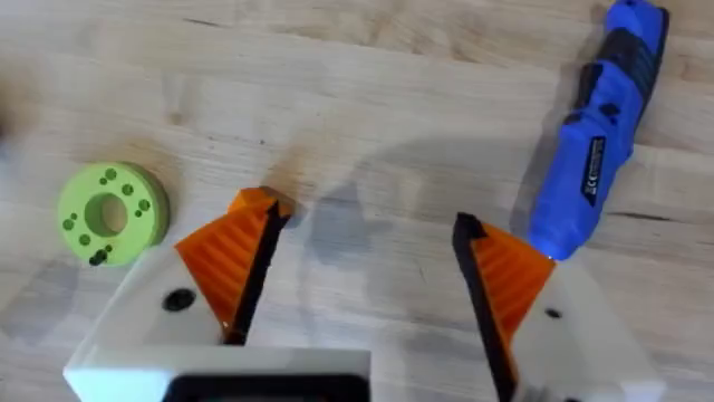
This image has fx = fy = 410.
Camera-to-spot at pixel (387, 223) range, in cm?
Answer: 35.2 cm
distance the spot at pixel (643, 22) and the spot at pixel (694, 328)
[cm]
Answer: 25.4 cm
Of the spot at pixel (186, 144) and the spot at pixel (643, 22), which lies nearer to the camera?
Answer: the spot at pixel (643, 22)
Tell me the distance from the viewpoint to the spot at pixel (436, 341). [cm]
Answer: 35.5 cm
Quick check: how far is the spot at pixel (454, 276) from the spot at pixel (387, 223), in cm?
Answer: 7.3 cm
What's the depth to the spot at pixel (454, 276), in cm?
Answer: 35.1 cm
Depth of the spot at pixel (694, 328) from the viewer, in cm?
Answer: 34.3 cm
